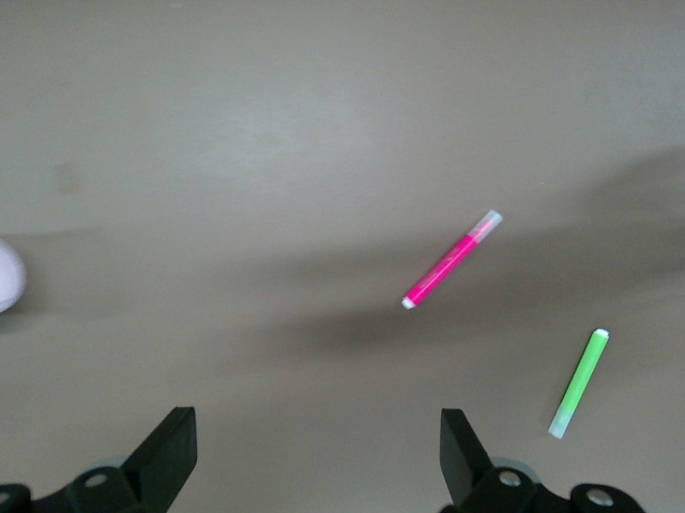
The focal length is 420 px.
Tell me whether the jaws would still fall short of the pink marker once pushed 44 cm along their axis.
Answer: No.
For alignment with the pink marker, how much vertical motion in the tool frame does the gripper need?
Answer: Up 6.3 cm.
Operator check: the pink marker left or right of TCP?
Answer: Right.
